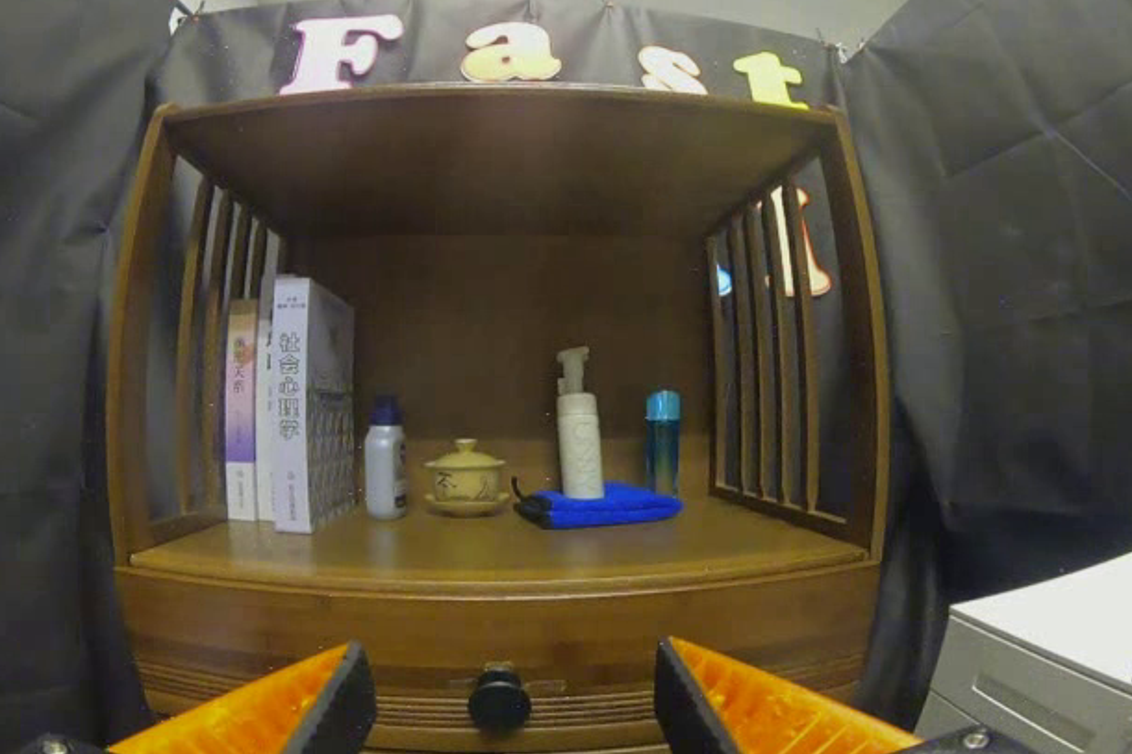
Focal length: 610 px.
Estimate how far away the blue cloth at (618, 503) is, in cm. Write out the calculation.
True size ≈ 15.3 cm
Opposite edges: (522, 512), (678, 498)
Size in pixels = √((678 - 522)² + (512 - 498)²) = 157 px
Depth = focal length · true size / size in pixels = 610 · 15.3 / 157 = 59.4 cm
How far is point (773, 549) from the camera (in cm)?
42.2
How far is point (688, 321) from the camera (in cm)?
74.6
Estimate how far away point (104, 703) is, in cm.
77.3
